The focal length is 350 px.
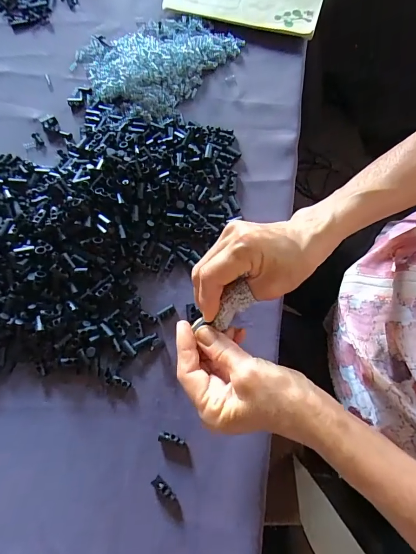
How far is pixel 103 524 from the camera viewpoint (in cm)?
33.4

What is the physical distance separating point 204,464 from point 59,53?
1.734 ft

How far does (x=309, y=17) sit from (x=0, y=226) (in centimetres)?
45.5

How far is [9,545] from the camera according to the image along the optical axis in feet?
1.124

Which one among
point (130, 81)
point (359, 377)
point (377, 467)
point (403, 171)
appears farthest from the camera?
point (130, 81)

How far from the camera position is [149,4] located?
0.464 metres

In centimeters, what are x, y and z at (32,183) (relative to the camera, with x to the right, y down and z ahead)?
(-19.9, -10.9, 41.3)

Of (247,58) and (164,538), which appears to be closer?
(164,538)

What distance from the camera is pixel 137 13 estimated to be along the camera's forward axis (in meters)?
0.467

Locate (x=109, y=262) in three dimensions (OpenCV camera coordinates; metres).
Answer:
(-0.099, -0.017, 0.368)

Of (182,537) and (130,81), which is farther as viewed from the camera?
(130,81)

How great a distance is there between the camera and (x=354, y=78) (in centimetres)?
73.5

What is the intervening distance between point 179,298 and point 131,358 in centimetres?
7.4

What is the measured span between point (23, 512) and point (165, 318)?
20.5cm

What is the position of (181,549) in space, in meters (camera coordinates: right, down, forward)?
(-0.021, 0.229, 0.324)

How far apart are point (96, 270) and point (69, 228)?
4.9cm

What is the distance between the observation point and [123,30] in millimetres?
475

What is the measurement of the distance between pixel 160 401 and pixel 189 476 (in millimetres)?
69

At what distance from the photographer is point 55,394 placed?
1.200ft

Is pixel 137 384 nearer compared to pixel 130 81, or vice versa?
pixel 137 384

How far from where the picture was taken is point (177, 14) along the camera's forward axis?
1.488ft

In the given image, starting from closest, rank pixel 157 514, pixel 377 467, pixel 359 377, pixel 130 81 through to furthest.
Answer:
pixel 377 467
pixel 157 514
pixel 359 377
pixel 130 81

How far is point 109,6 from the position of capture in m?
0.470
